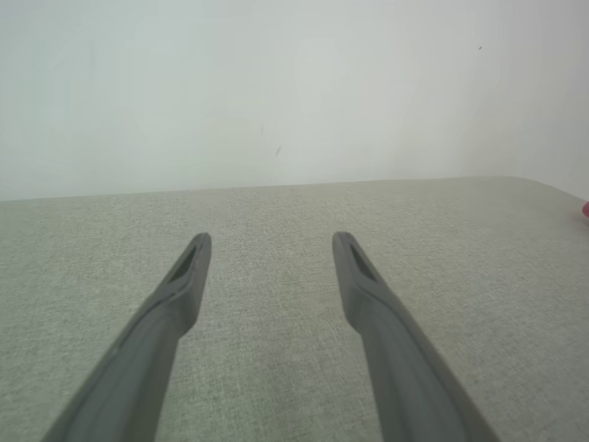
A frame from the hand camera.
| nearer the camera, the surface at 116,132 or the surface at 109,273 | The surface at 109,273. |
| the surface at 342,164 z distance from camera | 60 cm. |
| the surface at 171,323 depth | 7 cm. |
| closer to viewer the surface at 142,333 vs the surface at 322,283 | The surface at 142,333. |
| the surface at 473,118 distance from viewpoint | 66 cm. |
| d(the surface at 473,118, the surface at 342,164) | 31 cm. |
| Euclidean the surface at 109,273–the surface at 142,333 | 15 cm. |
